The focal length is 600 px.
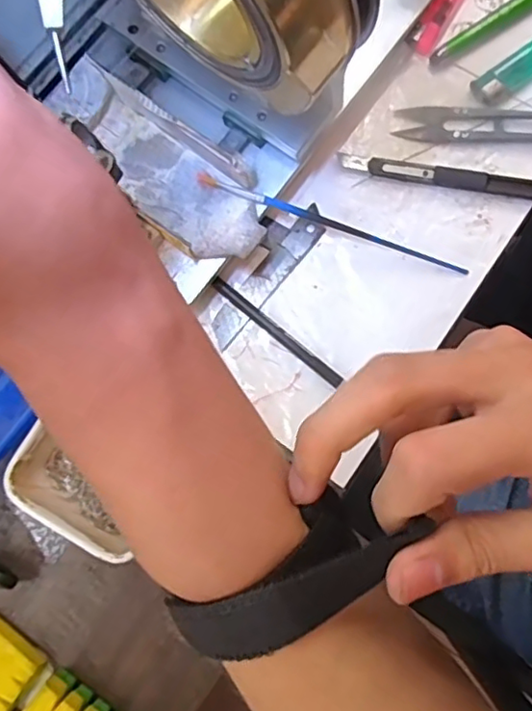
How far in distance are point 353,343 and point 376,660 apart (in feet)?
0.616

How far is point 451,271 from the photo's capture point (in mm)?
346

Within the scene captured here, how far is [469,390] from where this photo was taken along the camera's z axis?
0.565 feet

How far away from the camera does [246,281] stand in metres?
0.359

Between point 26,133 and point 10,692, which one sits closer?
point 26,133

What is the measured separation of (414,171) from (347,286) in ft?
0.272

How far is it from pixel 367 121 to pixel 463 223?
0.087 m

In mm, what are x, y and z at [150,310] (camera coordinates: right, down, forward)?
(-30, -13, 162)

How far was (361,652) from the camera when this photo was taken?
0.188 metres

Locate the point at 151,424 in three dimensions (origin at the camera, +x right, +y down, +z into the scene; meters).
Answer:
(-0.028, 0.017, 0.159)

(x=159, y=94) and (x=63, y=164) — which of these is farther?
(x=159, y=94)

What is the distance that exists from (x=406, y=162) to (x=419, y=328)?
10.3 cm

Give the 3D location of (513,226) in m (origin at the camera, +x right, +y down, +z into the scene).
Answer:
(0.150, -0.078, 0.346)

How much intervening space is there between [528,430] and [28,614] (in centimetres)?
29.3

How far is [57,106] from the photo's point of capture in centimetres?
32.9

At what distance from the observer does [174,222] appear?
0.342m

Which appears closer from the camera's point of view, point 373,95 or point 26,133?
point 26,133

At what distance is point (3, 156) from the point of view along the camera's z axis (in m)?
0.139

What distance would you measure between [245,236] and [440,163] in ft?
0.432

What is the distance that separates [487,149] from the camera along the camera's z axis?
35.4 cm

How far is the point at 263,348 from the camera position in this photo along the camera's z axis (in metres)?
0.352
